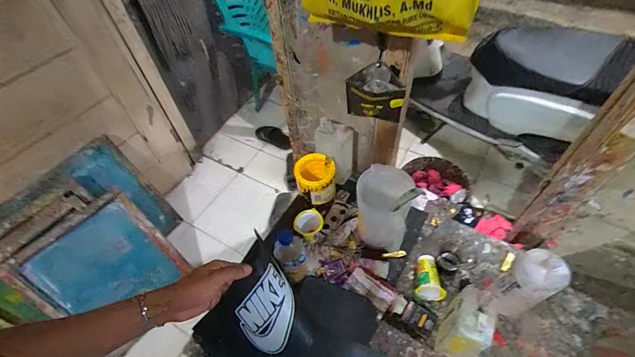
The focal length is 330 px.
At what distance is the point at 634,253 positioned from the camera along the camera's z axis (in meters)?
0.739

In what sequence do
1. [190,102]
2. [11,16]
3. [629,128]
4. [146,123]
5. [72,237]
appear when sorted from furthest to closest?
1. [190,102]
2. [146,123]
3. [72,237]
4. [11,16]
5. [629,128]

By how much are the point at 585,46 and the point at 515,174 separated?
2.007 feet

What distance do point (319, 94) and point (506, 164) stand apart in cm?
115.3

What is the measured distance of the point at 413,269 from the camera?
2.768 ft

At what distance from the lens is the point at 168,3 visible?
1.165 meters

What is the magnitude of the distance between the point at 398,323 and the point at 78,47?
120.3 centimetres

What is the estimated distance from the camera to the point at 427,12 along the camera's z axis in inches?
19.95

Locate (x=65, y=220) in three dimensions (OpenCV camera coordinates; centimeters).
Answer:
(-85.8, 14.3, 111.3)

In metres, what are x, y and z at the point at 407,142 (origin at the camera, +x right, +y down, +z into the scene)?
(0.521, -0.207, 1.891)

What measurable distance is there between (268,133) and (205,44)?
0.582 meters

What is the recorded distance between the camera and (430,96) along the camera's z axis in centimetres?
175.5

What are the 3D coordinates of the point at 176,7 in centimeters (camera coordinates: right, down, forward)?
(-52.6, -63.9, 121.7)

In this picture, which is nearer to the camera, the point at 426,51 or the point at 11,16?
the point at 11,16

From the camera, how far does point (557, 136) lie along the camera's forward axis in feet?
4.255

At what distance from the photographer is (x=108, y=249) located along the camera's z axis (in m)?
1.187

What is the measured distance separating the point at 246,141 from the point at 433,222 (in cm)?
124.8

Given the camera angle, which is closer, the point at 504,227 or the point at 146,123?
the point at 504,227

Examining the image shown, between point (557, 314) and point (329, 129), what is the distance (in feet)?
2.303

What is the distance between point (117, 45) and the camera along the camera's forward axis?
1.097 m

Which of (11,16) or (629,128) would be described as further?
(11,16)

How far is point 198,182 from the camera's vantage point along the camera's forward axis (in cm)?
168.3

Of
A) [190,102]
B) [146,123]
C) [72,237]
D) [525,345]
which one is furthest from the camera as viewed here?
[190,102]
